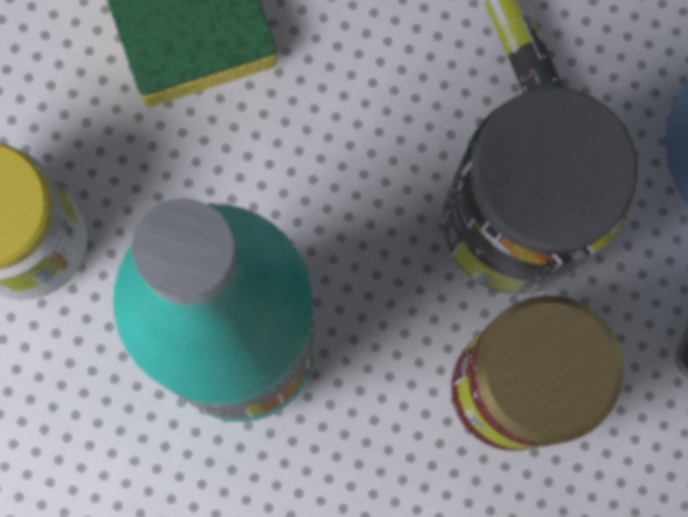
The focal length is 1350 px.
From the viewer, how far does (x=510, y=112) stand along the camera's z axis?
1.970 ft

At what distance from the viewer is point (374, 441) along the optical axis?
2.292ft

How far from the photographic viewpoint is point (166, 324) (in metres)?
0.477

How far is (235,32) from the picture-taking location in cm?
70.6

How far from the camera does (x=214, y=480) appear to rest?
694 mm

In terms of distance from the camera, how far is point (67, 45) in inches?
28.78

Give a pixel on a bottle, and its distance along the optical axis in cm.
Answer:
(216, 309), 44.7 cm

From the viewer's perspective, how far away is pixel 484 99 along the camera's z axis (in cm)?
73.1

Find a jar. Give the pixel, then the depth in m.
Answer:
(540, 190), 0.595 m

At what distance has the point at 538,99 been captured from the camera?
60.2 cm
